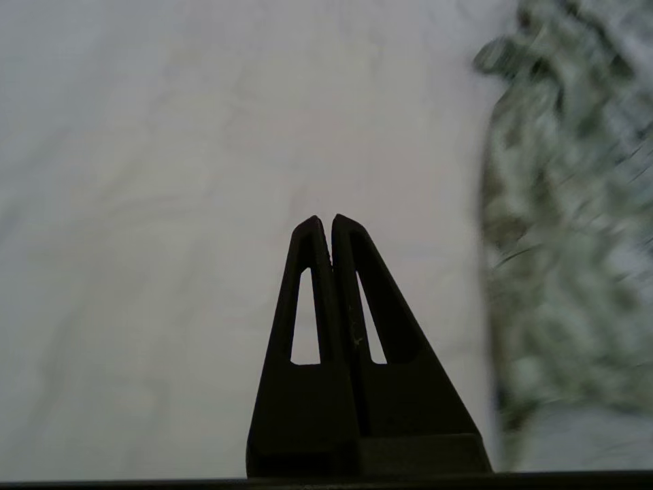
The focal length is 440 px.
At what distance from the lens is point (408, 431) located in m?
0.07

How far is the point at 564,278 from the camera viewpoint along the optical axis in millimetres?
401

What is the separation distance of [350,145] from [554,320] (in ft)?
0.75

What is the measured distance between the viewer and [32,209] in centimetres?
31.1

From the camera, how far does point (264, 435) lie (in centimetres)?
7.1

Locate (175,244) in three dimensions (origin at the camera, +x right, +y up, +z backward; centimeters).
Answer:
(-11.5, 0.0, -32.8)

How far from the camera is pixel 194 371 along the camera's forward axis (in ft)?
0.95

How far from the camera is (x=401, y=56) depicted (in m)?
0.50

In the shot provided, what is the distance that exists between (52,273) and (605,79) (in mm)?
584

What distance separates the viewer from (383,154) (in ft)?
1.40

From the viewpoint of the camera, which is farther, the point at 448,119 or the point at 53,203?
the point at 448,119

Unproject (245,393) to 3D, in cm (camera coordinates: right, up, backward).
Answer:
(-5.5, -10.0, -29.1)

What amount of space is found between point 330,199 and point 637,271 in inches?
11.07

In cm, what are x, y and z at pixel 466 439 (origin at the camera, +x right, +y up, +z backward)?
(2.1, -3.0, -7.0)

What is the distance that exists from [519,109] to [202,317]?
1.262ft

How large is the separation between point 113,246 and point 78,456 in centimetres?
14.2

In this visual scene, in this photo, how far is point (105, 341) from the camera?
283 mm

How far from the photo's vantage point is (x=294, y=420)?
73 millimetres

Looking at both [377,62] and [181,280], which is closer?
[181,280]

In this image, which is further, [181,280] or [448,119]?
[448,119]

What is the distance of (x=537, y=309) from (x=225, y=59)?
36.6cm
